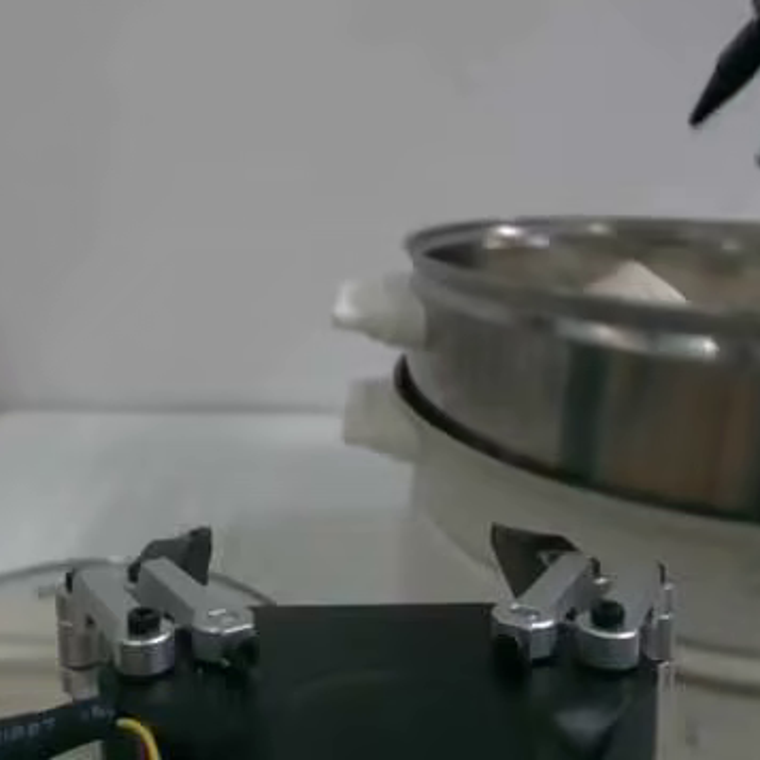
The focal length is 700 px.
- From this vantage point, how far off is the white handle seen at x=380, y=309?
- Around 33.8 cm.
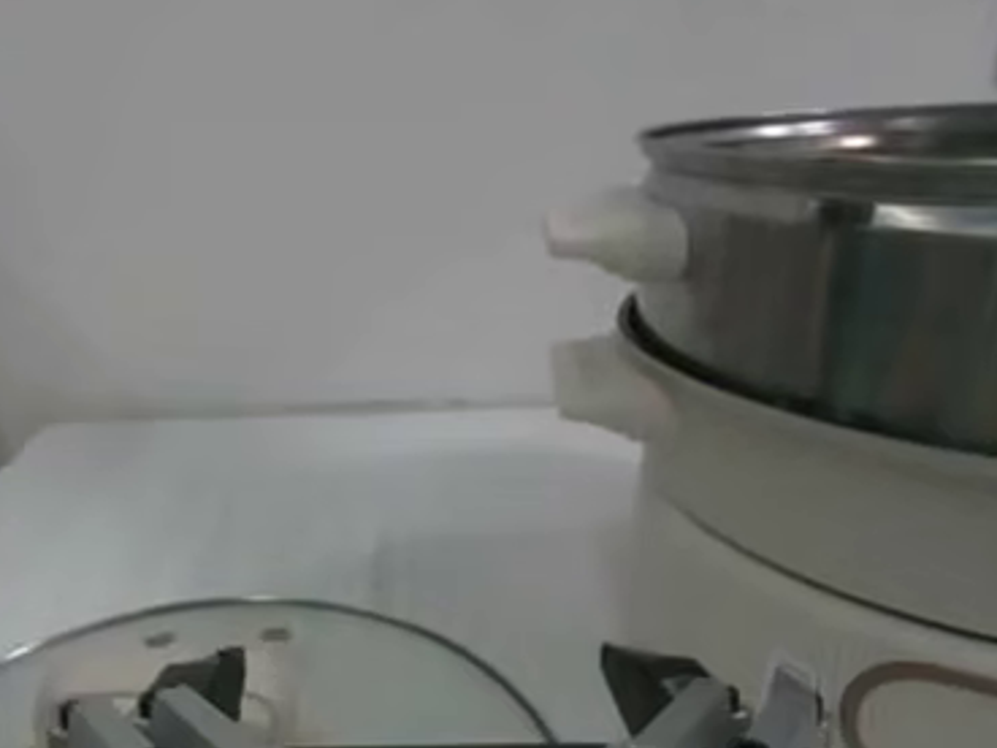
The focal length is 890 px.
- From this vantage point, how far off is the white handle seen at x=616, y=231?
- Around 30.8 cm.
